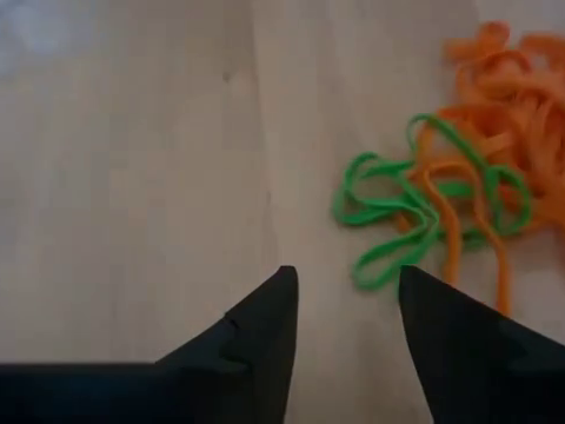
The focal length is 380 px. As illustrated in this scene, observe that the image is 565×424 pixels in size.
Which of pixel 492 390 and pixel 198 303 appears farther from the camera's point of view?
pixel 198 303

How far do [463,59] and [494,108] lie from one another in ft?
0.177

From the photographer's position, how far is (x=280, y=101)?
185 mm

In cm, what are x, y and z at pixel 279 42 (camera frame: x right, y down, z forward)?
(-0.1, -9.0, 20.4)

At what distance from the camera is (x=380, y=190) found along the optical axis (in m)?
0.158

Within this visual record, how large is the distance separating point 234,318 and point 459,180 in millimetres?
117

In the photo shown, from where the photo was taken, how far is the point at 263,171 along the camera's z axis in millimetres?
166

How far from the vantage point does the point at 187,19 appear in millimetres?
216

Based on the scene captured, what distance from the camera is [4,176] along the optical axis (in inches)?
6.77

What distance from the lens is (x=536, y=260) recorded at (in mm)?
140

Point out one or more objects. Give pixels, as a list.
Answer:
- rubber bands (505,212)

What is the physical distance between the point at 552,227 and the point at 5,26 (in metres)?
0.285

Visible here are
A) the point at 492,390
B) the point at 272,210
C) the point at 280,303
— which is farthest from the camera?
the point at 272,210

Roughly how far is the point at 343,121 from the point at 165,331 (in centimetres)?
11.6

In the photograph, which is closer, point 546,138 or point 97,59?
point 546,138

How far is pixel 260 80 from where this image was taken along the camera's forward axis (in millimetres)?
191

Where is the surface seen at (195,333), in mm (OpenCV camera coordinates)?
(-30, 43, 136)

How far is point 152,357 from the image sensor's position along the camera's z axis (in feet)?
0.438
